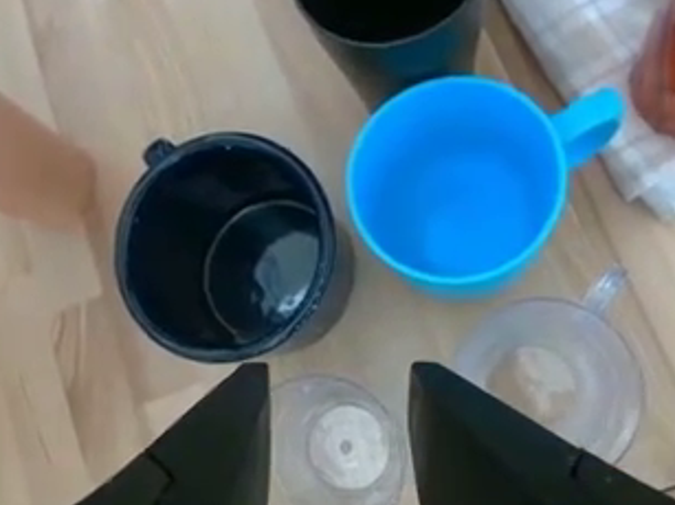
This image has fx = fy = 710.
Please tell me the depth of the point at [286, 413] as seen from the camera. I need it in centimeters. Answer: It's roughly 41.0 cm from the lens.
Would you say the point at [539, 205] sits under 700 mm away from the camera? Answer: Yes.
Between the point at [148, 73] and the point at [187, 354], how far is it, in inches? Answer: roughly 8.1 in
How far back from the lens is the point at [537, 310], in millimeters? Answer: 371 mm, roughly.
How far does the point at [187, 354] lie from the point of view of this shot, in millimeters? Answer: Around 308 mm.
